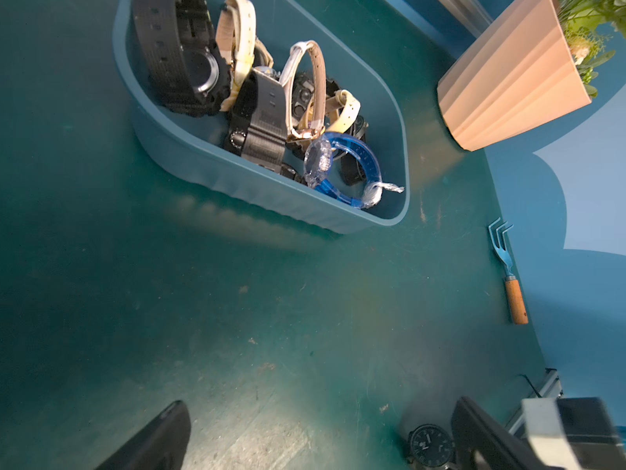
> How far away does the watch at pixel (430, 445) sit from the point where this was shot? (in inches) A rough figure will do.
10 in or so.
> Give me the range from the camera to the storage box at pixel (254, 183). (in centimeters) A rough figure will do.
About 19 cm from the camera.
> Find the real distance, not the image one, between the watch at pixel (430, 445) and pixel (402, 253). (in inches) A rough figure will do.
About 8 in.
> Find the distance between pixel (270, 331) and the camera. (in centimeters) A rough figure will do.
Its depth is about 21 cm.
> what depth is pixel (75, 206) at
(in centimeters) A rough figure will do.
Depth: 17 cm.
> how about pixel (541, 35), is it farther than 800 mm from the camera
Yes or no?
No
